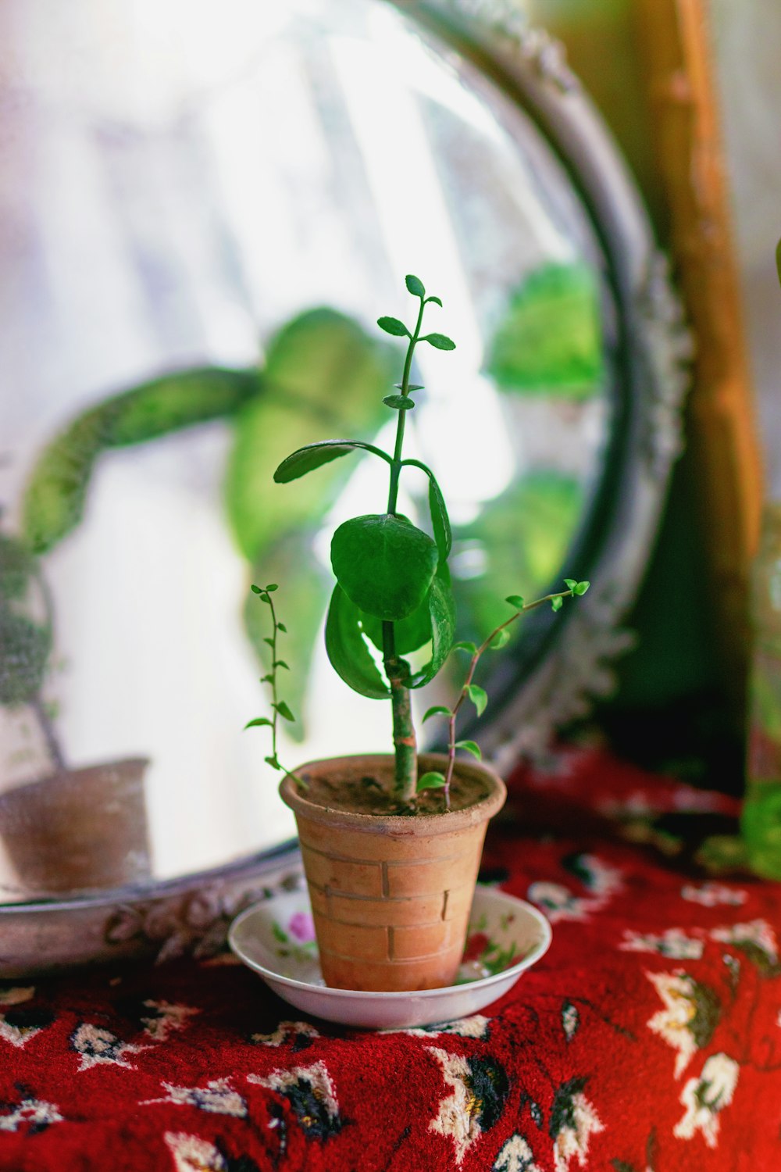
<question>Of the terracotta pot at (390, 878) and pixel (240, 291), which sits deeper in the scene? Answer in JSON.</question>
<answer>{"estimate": "pixel (240, 291)"}</answer>
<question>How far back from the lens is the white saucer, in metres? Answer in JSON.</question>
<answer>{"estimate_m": 0.722}</answer>
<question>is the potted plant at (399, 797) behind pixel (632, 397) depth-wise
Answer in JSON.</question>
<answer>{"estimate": false}</answer>
